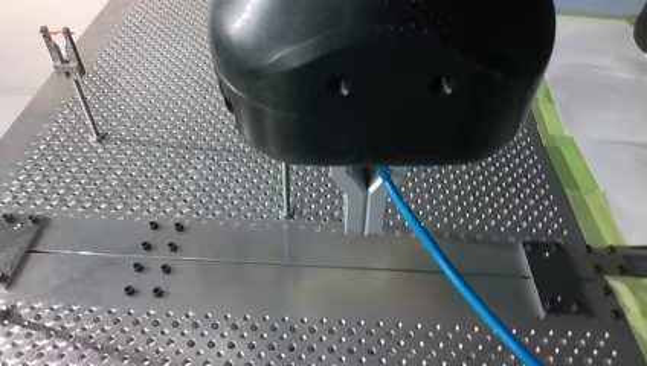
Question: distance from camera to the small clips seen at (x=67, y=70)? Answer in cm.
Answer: 56.7 centimetres

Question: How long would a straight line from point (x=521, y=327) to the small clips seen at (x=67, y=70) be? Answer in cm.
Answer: 60.1 centimetres

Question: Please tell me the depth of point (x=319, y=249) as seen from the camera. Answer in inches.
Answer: 21.6 inches

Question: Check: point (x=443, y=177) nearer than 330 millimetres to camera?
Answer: nope

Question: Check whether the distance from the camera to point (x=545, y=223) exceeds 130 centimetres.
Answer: nope

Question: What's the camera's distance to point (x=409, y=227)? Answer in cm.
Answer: 57.8 centimetres

